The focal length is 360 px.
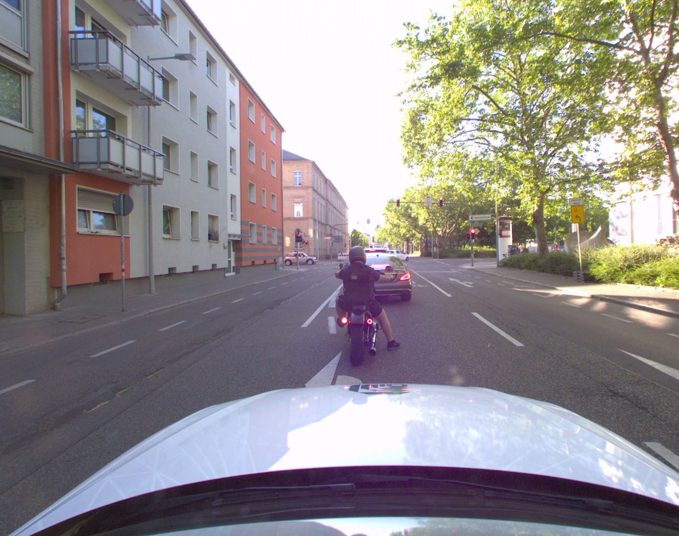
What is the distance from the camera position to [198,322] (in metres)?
8.56

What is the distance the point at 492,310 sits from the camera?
850cm

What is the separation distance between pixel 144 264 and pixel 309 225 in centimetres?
3578

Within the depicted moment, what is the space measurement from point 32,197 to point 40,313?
2913mm

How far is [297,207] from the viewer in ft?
163

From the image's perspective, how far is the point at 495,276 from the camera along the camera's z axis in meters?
19.8

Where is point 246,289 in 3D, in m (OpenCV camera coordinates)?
(-3.91, 0.87, 16.14)

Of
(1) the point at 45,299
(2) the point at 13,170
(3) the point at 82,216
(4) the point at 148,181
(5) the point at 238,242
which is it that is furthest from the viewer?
(5) the point at 238,242

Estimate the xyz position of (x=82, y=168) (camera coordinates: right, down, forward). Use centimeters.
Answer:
(-704, -276, 1059)

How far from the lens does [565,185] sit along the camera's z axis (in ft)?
62.7

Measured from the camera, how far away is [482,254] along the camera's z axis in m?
49.7

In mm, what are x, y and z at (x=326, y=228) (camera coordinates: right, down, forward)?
(-1917, -6732, 60946)

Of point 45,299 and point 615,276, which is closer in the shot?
point 45,299

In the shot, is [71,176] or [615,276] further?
[615,276]

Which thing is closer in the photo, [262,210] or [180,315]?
[180,315]

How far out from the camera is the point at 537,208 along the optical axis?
19.6 metres

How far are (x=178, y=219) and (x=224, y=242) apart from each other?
4431mm

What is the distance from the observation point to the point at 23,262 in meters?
9.70

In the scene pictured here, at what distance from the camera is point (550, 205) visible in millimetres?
20667

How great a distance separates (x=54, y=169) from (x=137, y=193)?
404 centimetres

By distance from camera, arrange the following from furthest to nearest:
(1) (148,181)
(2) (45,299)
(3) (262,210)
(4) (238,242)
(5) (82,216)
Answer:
(3) (262,210) → (4) (238,242) → (1) (148,181) → (5) (82,216) → (2) (45,299)

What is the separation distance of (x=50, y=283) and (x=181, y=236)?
244 inches

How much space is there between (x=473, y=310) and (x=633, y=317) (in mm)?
3409
